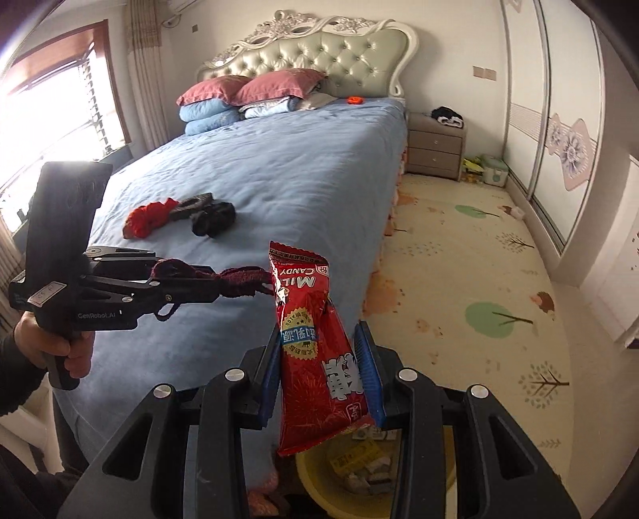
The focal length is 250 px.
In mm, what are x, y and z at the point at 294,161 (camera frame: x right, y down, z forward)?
(-53, -249, 527)

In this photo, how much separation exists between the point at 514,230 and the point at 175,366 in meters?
1.523

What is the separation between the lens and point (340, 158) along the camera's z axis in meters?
0.520

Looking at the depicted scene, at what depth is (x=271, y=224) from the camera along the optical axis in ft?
1.098

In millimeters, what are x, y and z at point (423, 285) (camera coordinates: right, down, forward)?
(399, 61, 867)

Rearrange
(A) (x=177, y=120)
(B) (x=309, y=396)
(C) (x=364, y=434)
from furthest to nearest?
(A) (x=177, y=120)
(C) (x=364, y=434)
(B) (x=309, y=396)

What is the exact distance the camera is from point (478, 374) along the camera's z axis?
58.3 centimetres

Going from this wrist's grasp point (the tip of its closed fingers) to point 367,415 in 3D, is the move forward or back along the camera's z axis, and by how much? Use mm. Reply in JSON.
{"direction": "back", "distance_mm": 35}

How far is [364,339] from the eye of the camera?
0.104 m

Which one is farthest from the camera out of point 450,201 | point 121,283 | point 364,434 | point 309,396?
point 450,201

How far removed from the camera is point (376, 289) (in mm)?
880

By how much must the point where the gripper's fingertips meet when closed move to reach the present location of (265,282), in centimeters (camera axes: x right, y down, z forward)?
(-4.5, -2.5, 7.5)

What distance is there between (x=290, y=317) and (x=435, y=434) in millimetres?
81

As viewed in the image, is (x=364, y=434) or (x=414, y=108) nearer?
(x=364, y=434)

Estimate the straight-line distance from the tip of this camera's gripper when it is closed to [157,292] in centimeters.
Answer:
10.9

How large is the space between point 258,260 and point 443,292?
2.544 ft

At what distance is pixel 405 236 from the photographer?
108.3cm

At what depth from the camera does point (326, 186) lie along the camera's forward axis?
417mm

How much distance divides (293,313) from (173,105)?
9.719 feet

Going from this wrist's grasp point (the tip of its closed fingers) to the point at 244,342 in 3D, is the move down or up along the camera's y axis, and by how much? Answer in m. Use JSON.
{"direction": "down", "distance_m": 0.031}

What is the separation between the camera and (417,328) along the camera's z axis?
742 mm

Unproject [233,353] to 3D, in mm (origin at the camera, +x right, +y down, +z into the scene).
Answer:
(-75, 74, 199)

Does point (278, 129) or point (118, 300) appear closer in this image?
point (118, 300)

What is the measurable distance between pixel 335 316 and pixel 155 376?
17.3cm

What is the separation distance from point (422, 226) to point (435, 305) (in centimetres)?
48.4

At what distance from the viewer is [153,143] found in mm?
1847
